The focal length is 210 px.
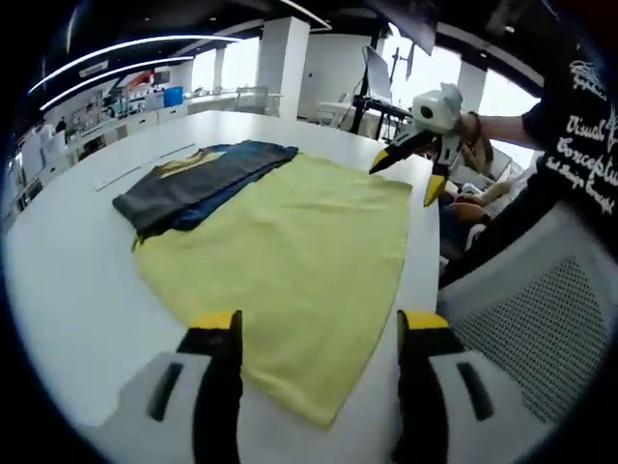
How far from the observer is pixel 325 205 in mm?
271

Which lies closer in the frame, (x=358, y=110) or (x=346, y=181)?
(x=346, y=181)

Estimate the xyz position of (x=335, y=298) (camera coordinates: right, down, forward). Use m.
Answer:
(0.015, 0.057, 0.162)

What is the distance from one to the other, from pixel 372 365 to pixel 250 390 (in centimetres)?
8.5

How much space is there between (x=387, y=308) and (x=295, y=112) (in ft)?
15.656

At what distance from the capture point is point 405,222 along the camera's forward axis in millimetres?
265

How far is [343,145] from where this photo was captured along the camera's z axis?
515 mm

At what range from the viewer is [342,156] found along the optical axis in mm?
444

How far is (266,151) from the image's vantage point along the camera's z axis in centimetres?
37.6

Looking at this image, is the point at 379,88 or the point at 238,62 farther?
the point at 238,62

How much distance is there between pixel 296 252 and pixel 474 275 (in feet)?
0.595

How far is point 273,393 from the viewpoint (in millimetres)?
95

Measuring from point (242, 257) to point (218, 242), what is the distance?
0.036m

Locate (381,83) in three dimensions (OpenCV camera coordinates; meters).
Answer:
(0.292, -0.659, 0.721)

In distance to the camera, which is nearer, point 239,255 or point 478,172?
point 239,255

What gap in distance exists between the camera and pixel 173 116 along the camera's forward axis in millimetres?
1626

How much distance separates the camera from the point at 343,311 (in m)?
0.153

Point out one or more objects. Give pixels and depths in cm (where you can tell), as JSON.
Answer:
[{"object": "yellow template cloth", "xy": [290, 251], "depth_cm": 19.7}, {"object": "black printed shirt", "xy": [579, 145]}, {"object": "grey mesh chair", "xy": [550, 319]}, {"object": "white table", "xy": [77, 280]}]
